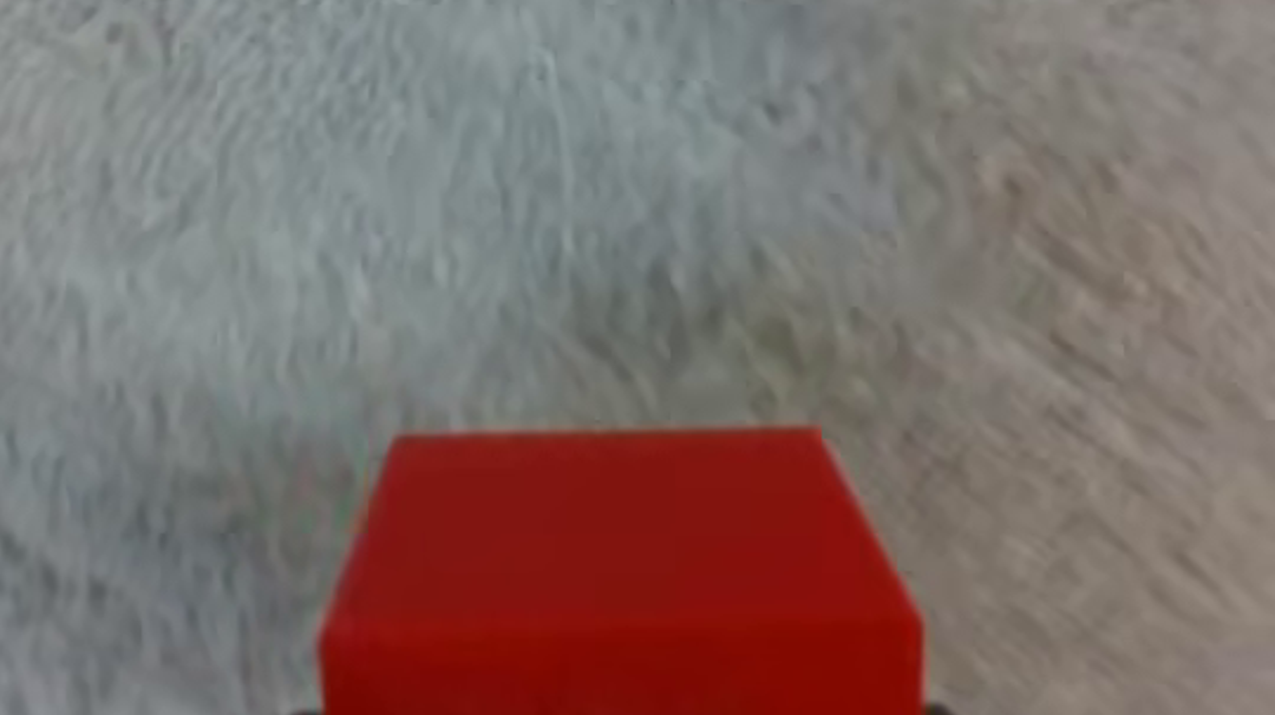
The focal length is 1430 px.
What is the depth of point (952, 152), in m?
0.163
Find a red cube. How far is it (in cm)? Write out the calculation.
Location: (622, 661)
Opposite edges: (322, 670), (919, 670)
Size in the image = 919 - 322 = 597 px
Real size ≈ 3.7 cm
Distance from the camera = focal length × real size / size in the image = 1430 × 3.7 / 597 = 8.9 cm
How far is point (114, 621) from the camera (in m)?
0.184
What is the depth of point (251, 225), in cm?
16.7
